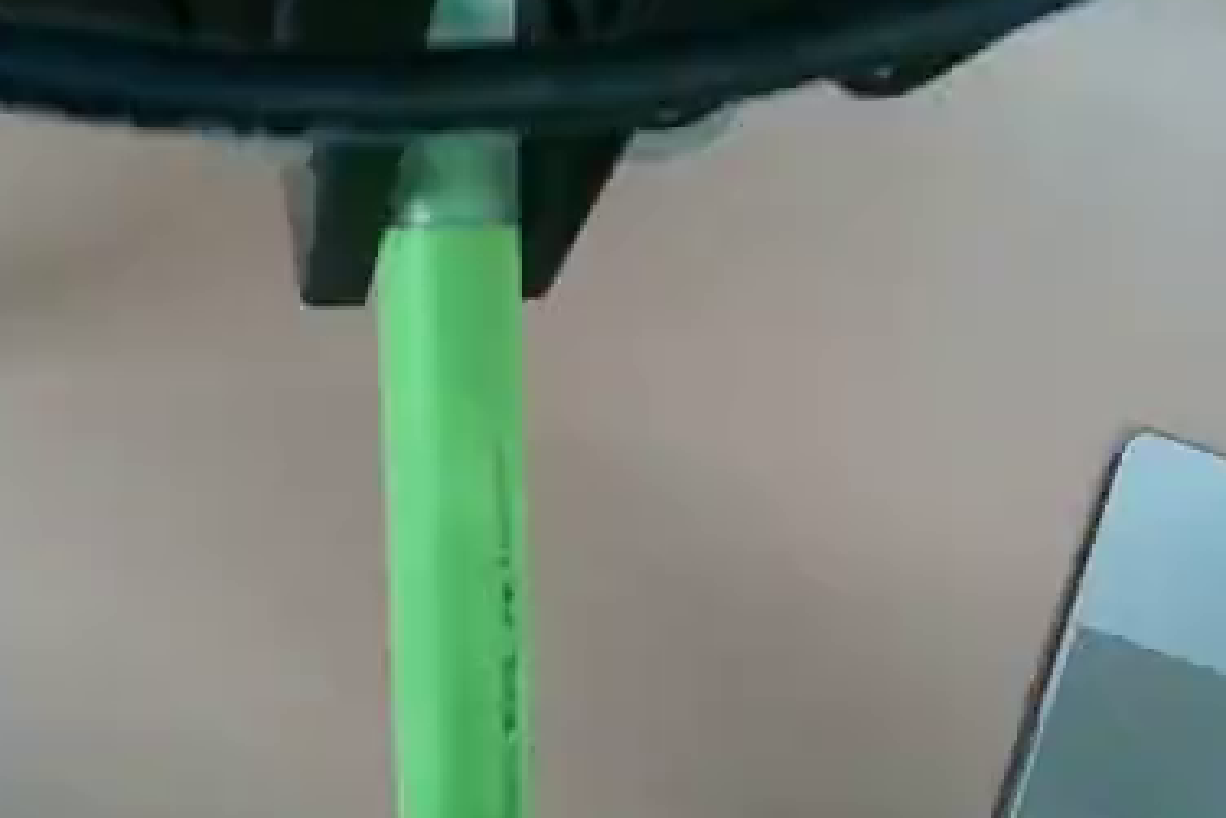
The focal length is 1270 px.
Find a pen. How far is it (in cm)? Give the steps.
Pixel: (461, 558)
Edge pixels: (389, 596), (526, 593)
Apparent span = sqrt((526 - 389)^2 + (596 - 593)^2) = 137 px
Physical span: about 1.5 cm
Distance = focal length * physical span / apparent span = 1270 * 1.5 / 137 = 13.9 cm
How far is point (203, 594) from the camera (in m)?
0.546
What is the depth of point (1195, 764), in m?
0.507
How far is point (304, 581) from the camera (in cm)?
54.4
